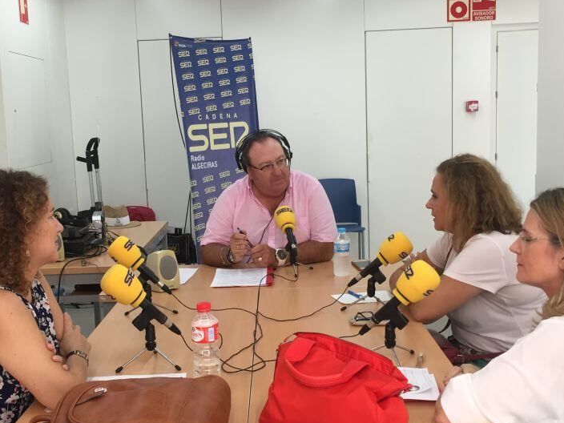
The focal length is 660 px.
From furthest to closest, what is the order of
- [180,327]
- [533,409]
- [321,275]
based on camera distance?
[321,275]
[180,327]
[533,409]

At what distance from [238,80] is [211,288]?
3.40 meters

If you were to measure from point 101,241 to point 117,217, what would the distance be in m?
0.93

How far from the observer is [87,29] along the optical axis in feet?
20.7

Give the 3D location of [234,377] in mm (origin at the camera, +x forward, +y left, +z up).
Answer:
(1910, 138, -480)

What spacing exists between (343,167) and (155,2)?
2398 millimetres

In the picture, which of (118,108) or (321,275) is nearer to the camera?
(321,275)

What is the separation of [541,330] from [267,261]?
1907 mm

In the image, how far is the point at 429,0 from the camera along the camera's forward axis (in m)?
6.41

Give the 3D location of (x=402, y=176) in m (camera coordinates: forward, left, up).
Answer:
(6.60, -1.18, 0.34)

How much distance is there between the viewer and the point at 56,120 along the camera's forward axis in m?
5.98

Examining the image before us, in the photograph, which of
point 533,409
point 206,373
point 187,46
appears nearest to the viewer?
point 533,409

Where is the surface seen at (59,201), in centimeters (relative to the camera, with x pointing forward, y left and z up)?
(604, 205, 9)

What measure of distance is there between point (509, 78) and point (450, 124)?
75cm

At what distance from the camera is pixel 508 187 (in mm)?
2500

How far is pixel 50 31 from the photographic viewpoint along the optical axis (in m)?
5.91

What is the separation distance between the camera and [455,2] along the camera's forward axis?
640 centimetres

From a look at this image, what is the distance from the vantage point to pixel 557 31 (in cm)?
359

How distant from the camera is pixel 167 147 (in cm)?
649

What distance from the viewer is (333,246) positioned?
3.51m

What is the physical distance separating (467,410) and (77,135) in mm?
5632

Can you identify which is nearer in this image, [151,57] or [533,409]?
[533,409]

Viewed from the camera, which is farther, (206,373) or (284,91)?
(284,91)
